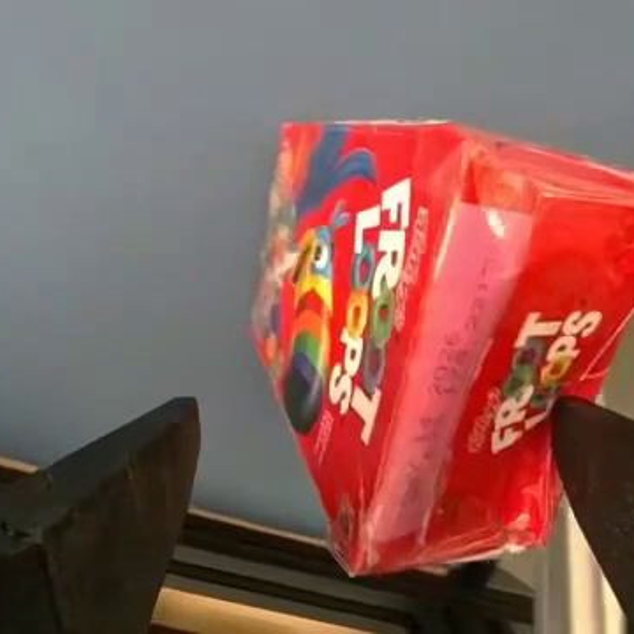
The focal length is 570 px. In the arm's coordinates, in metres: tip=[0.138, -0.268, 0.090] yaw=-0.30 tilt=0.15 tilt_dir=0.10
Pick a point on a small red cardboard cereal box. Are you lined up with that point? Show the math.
Small red cardboard cereal box: at (451, 335)
Where the gripper would land: (378, 421)
Offset right in the image ≈ 0.007 m
Offset up in the image ≈ 0.023 m
Image right, in the arm's axes = (cos(yaw), sin(yaw)) = (cos(-0.30), sin(-0.30)) = (0.955, -0.296)
Image up, in the arm's axes = (-sin(yaw), cos(yaw)) = (0.296, 0.955)
Move = offset right × image right + offset up × image up = 0.007 × (0.955, -0.296) + 0.023 × (0.296, 0.955) = (0.013, 0.020) m
Goal = tip + move = (0.138, -0.268) + (0.013, 0.020) = (0.151, -0.248) m
Length of the move = √(0.013² + 0.020²) = 0.024 m
Lined up (within 0.02 m)? 0.024 ≥ 0.02, so no
